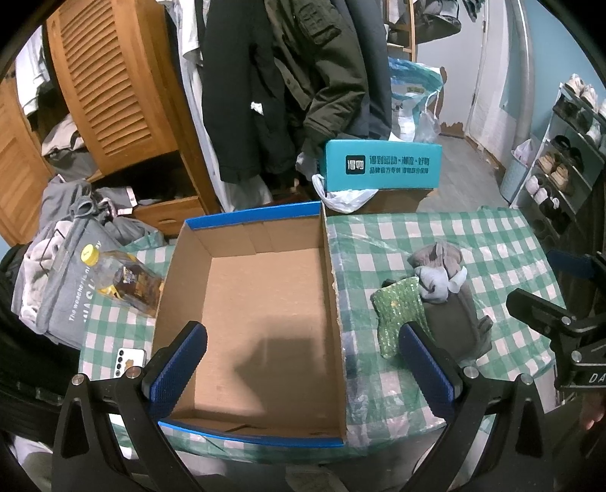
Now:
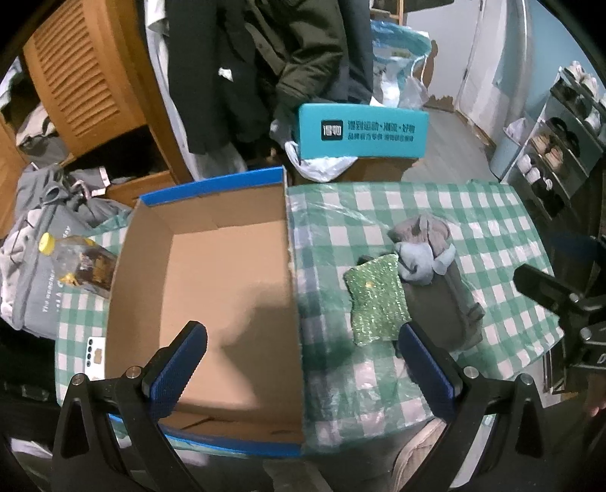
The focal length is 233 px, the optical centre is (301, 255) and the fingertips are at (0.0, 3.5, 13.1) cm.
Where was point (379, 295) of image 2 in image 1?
[402, 312]
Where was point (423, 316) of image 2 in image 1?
[440, 330]
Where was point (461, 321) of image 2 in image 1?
[473, 332]
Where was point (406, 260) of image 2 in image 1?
[425, 282]
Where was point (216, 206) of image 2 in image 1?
[257, 232]
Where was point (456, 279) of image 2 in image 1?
[468, 297]
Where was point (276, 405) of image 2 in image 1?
[313, 411]
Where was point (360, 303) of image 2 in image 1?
[386, 320]
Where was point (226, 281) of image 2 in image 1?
[265, 301]
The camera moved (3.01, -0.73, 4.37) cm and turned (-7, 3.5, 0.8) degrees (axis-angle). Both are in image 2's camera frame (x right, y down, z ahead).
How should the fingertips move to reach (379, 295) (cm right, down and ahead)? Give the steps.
Match in image 1: (402, 312)
Lens distortion: too large to triangulate
Depth by eye ~ 27.1 cm
Right of the camera ~ 9.5 cm
Down from the camera ~ 5.0 cm
Offset = (right, down, depth) - fingertips = (9.5, 5.0, 27.1) - (0.0, 3.5, 13.1) = (9.5, 1.5, 14.0) cm
Is that point where the fingertips would close? no
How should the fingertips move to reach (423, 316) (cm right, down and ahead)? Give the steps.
Match in image 1: (440, 330)
Lens distortion: too large to triangulate
Depth by eye ~ 24.9 cm
Right of the camera ~ 14.9 cm
Down from the camera ~ 7.5 cm
Offset = (right, down, depth) - fingertips = (14.9, 7.5, 24.9) - (0.0, 3.5, 13.1) = (14.9, 4.0, 11.8) cm
Is that point where the fingertips would close? no
